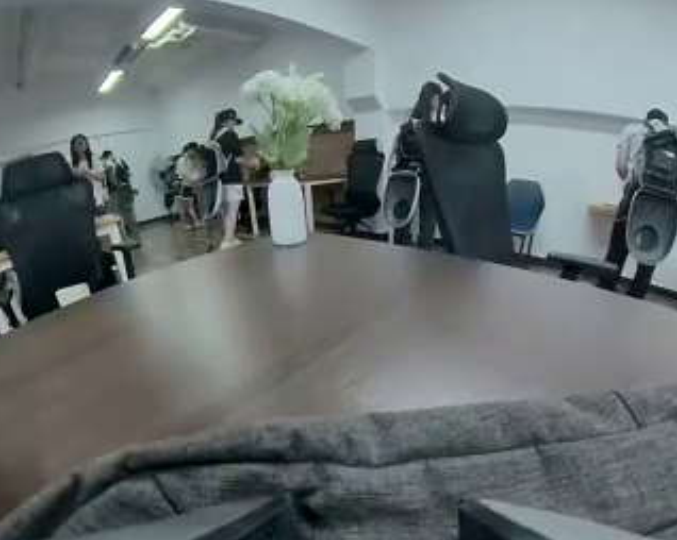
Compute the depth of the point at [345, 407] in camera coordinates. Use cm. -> Looking through the camera, the point at [345, 407] is about 17.9 centimetres away.
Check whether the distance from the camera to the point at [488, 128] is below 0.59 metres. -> No
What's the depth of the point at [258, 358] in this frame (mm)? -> The point at [258, 358] lies at roughly 237 millimetres from the camera.
